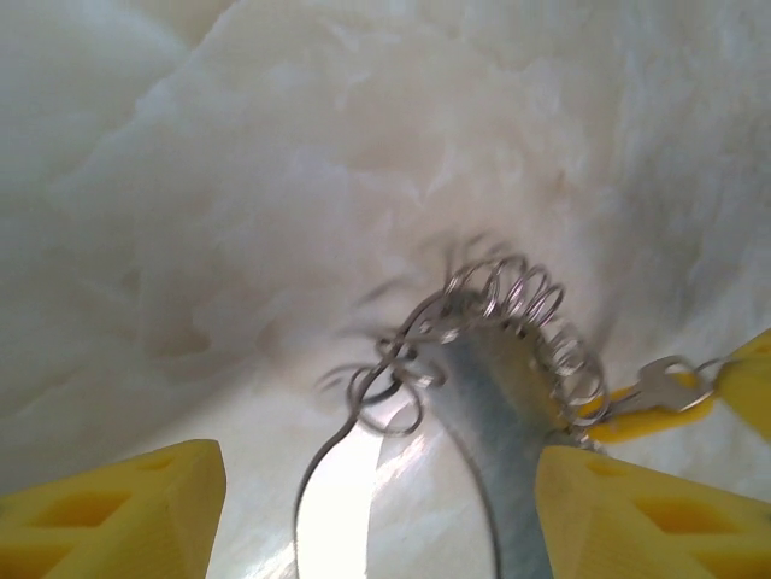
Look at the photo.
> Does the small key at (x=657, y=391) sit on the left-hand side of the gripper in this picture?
Nope
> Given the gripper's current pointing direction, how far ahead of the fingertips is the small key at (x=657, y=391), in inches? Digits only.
3.2
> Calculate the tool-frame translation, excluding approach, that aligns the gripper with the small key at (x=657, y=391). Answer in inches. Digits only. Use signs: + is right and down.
[4.3, 1.7]
